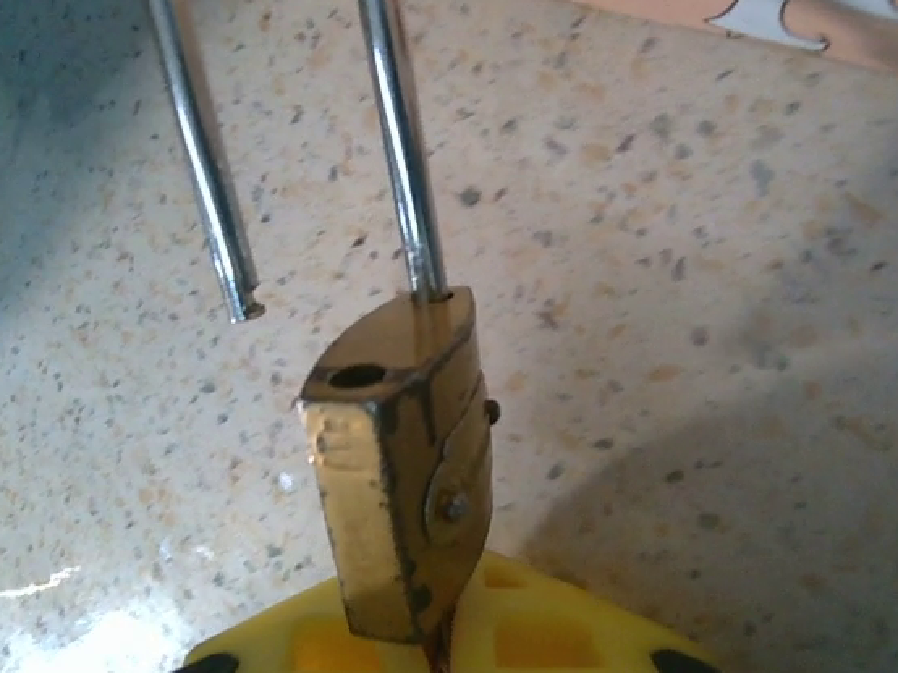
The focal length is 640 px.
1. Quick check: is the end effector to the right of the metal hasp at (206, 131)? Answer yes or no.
Yes
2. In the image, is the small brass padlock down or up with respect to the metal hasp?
Down
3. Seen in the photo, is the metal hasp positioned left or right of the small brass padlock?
Left
